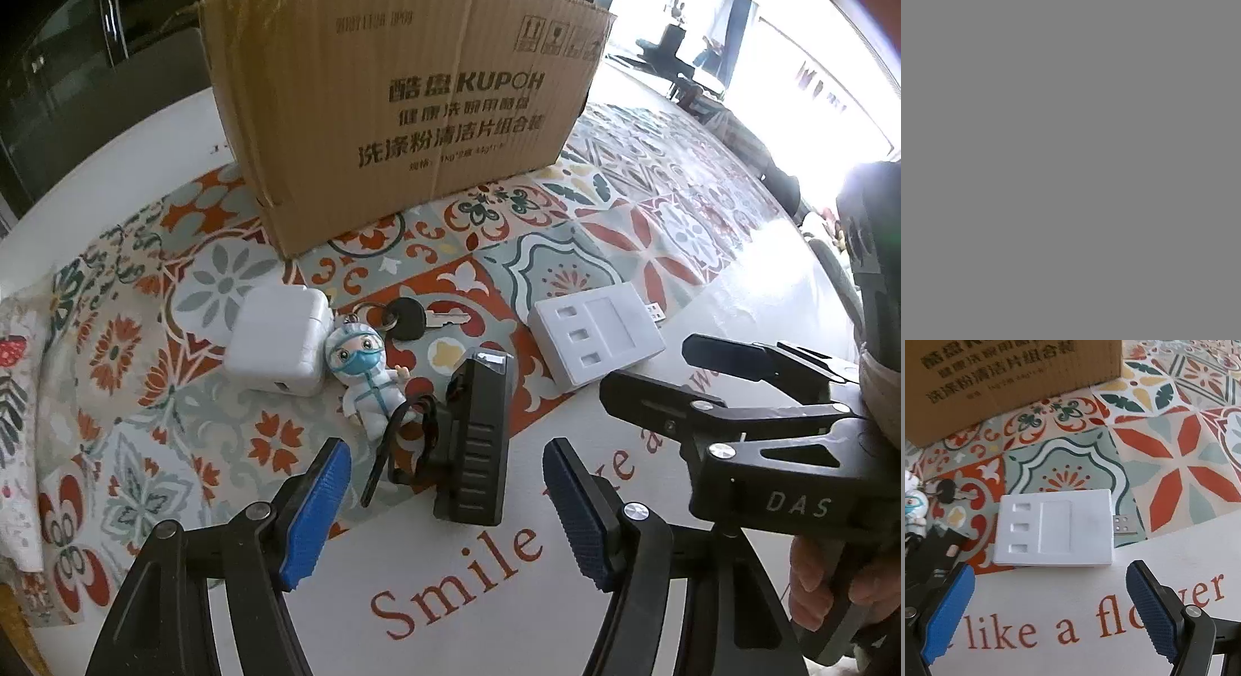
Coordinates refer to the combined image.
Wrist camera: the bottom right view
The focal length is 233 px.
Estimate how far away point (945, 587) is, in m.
0.09
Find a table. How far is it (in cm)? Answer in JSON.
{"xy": [1234, 582], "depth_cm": 11.4}
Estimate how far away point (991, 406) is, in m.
0.20
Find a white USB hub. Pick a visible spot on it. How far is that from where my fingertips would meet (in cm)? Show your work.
Where the fingertips would meet: pixel (1051, 566), depth ≈ 12.9 cm
White USB hub: pixel (1055, 527), depth ≈ 14.3 cm
Ahead = object depth - fingertip depth = 14.3 - 12.9 = 1.4 cm
Right of the fingertips ≈ 0.3 cm
Down from the fingertips ≈ -2.1 cm
Straight-line distance = √(ahead² + right² + down²) = √(1.4² + 0.3² + (-2.1)²) = 2.5 cm
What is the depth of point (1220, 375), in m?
0.18
